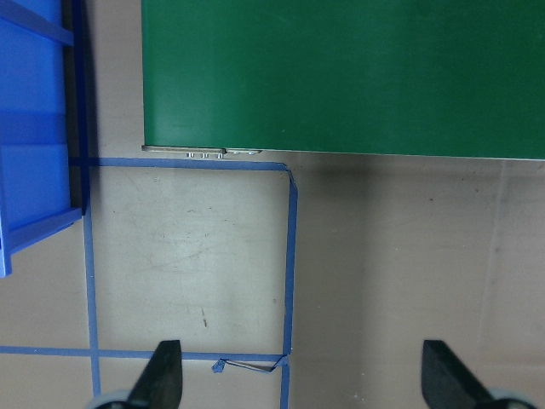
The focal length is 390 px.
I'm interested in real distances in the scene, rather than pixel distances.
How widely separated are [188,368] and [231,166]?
0.853 feet

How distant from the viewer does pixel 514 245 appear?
0.470 m

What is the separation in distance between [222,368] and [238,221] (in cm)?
19.0

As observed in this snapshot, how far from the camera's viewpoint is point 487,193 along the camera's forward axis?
1.504ft

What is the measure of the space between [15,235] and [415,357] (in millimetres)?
460

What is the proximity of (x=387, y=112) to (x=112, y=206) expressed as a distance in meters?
0.319

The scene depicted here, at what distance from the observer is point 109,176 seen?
454 mm

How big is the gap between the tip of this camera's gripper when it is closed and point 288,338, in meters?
0.346

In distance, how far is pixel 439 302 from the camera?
482 millimetres

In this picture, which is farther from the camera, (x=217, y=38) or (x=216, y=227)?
(x=216, y=227)

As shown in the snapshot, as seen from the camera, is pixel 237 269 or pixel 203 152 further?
pixel 237 269

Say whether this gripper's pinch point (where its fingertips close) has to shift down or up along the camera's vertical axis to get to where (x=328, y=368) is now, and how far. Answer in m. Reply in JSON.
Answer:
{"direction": "down", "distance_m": 0.147}

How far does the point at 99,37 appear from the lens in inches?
16.77

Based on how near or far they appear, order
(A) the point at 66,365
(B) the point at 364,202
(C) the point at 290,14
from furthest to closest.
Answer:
1. (A) the point at 66,365
2. (B) the point at 364,202
3. (C) the point at 290,14

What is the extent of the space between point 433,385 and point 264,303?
358 millimetres

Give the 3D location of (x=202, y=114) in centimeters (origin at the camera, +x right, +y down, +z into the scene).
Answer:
(-6.8, -8.6, 37.2)

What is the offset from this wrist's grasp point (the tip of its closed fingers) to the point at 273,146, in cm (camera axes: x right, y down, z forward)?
(-1.3, -11.5, 21.7)

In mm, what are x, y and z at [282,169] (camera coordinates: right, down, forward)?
(9, -42, 453)

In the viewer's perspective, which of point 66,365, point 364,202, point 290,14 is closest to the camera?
point 290,14

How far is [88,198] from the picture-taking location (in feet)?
1.502

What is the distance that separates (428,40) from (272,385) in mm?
429

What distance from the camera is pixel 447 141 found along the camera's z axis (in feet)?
1.239

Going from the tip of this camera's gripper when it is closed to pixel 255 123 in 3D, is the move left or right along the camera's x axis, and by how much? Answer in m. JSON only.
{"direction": "left", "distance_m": 0.030}

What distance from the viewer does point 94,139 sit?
1.463 feet

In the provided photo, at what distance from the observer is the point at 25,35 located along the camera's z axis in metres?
0.355

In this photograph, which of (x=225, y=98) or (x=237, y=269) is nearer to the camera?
(x=225, y=98)

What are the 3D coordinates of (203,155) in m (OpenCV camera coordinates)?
(-0.068, -0.048, 0.377)
